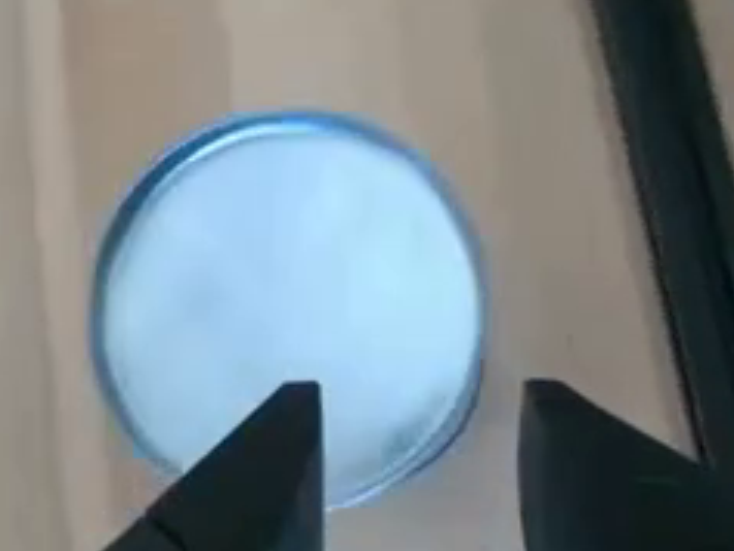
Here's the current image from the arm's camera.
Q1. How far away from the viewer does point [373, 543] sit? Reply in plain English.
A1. It's roughly 25.3 cm from the lens.

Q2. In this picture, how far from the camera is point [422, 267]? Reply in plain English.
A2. Point [422, 267] sits about 16.6 cm away.

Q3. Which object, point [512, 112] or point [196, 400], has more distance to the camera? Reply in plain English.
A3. Looks like point [512, 112].

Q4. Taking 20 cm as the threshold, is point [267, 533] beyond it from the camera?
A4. No

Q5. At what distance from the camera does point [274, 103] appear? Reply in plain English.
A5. Roughly 27.6 cm from the viewpoint.

